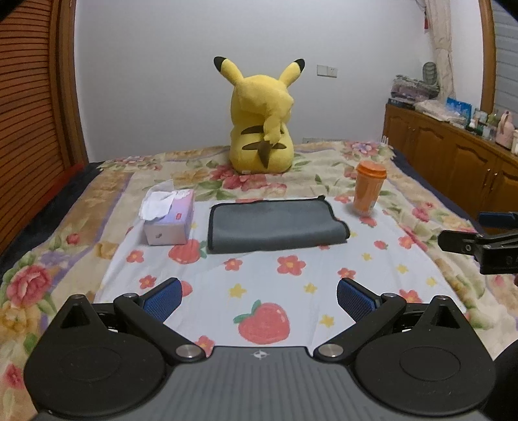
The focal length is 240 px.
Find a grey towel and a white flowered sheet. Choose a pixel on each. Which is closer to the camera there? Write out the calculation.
Grey towel: at (275, 225), depth ~ 53.1 cm
White flowered sheet: at (291, 285), depth ~ 40.2 cm
Compare the depths: 40.2 < 53.1
Closer to the camera: white flowered sheet
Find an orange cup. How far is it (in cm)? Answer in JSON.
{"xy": [369, 191], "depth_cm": 55.2}
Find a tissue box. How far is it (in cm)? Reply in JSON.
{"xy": [168, 217], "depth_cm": 46.4}
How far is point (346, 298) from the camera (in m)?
0.12
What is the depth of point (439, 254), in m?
0.47
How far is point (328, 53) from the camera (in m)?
1.44
